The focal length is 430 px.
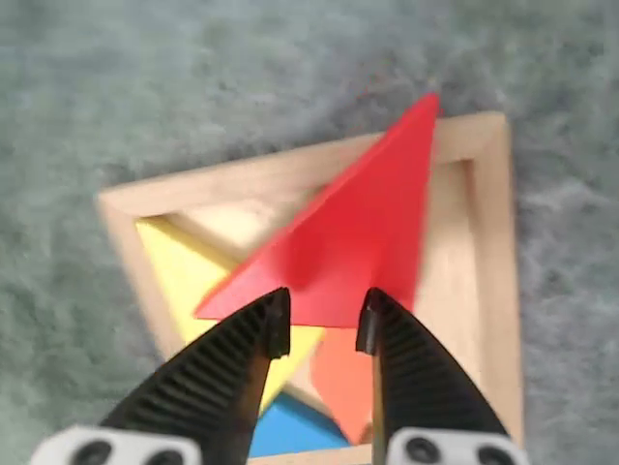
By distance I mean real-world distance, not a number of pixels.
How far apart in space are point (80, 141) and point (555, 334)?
0.168 meters

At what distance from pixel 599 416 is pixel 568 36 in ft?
0.447

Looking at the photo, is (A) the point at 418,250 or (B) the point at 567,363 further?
(B) the point at 567,363

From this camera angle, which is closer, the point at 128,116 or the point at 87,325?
the point at 128,116

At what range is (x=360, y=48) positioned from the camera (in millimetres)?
120

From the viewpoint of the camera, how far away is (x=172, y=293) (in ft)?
0.469

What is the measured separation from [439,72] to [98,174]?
108 mm

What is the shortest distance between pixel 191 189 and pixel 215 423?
7.5 centimetres

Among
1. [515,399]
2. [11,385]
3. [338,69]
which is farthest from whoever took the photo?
[11,385]

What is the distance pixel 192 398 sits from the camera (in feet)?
0.282

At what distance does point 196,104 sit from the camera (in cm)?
12.8

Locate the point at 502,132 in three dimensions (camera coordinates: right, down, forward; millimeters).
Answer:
(50, -27, 119)

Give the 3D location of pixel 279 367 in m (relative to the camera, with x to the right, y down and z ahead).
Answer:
(-0.014, 0.047, 0.153)

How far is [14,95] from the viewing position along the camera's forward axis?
129mm

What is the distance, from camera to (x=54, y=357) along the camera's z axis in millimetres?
167

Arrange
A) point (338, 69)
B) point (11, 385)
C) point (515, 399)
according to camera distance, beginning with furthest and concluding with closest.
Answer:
point (11, 385) → point (515, 399) → point (338, 69)

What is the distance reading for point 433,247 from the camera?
0.141 meters

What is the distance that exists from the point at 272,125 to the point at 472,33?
0.060m

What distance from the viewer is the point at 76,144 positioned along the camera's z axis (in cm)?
13.5

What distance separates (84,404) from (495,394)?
0.157m

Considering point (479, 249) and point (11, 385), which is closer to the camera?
point (479, 249)

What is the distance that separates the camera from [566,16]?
4.52 inches

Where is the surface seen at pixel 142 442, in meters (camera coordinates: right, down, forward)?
(-0.029, 0.034, 0.072)
